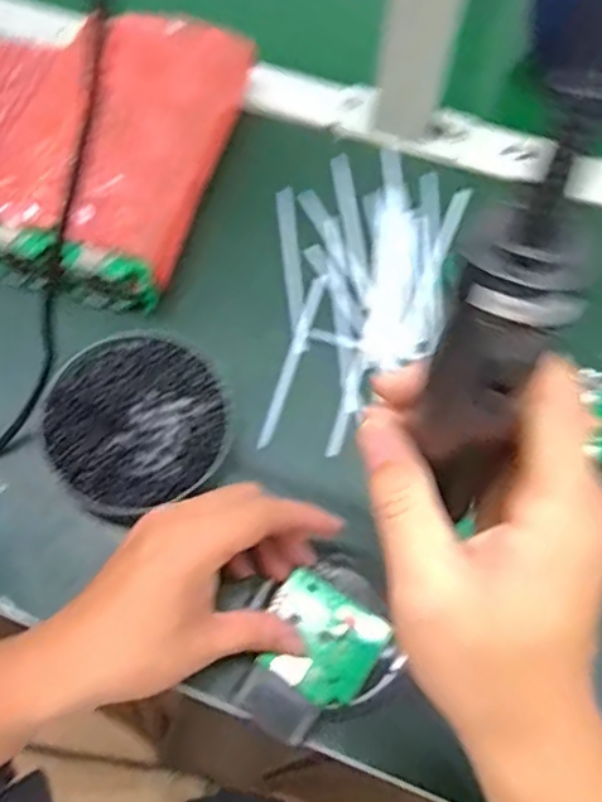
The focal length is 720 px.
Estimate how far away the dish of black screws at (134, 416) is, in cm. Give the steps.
Edges: (129, 333), (129, 525)
True size ≈ 11.7 cm
Size in the image = 525 − 333 = 192 px
Depth = focal length × true size ÷ size in the image = 720 × 11.7 ÷ 192 = 43.9 cm
